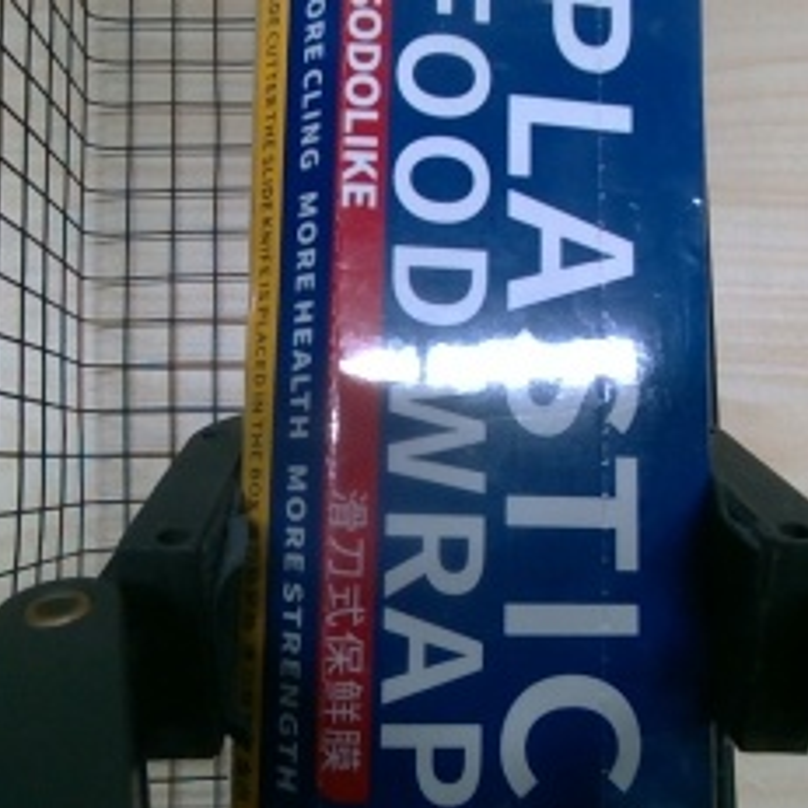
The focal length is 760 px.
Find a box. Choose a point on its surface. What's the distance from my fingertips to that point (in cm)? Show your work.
Where the fingertips would meet: at (442, 470), depth ≈ 11.4 cm
Box: at (477, 421), depth ≈ 8.1 cm
Forward = object depth − fingertip depth = 8.1 − 11.4 = -3.3 cm
Right of the fingertips ≈ 0.1 cm
Down from the fingertips ≈ -0.7 cm
Distance = √(forward² + right² + down²) = √((-3.3)² + 0.1² + (-0.7)²) = 3.4 cm
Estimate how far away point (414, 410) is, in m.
0.081
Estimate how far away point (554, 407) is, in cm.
8.2
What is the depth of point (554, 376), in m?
0.082
